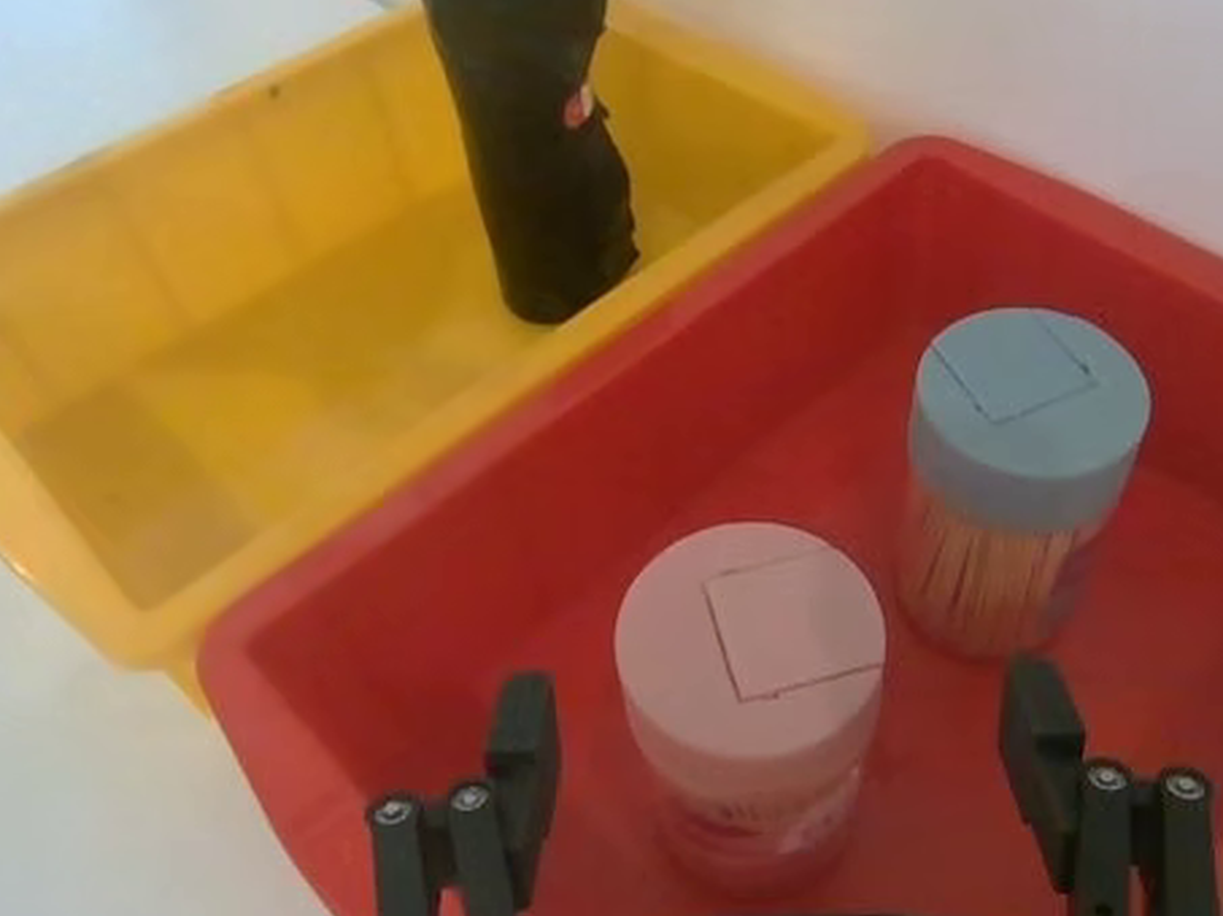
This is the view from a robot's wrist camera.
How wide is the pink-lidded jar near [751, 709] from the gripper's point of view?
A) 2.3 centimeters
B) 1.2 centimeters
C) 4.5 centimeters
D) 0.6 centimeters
C
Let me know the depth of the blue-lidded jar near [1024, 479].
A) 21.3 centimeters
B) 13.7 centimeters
A
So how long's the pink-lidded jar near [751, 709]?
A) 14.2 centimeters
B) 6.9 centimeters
B
